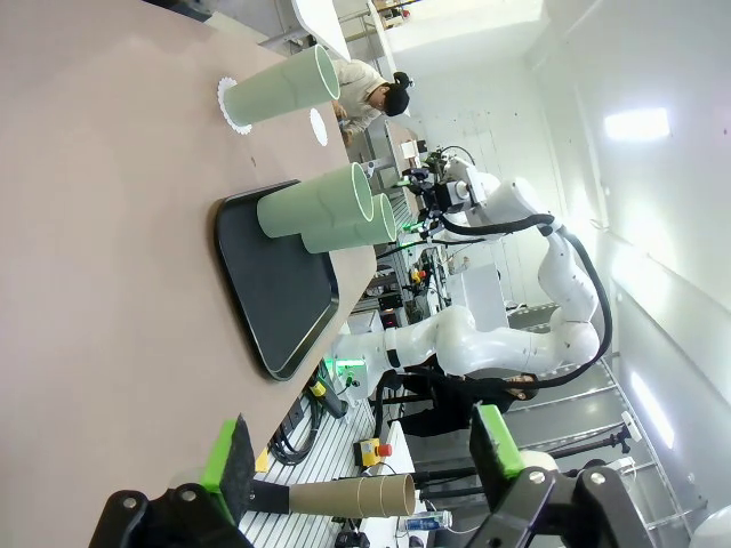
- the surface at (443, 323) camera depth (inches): 41.1
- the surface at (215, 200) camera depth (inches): 19.8
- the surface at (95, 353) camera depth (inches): 11.4
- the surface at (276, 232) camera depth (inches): 23.8
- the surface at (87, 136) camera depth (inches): 12.2
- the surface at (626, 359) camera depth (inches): 140.2
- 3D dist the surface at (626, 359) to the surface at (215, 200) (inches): 169.1
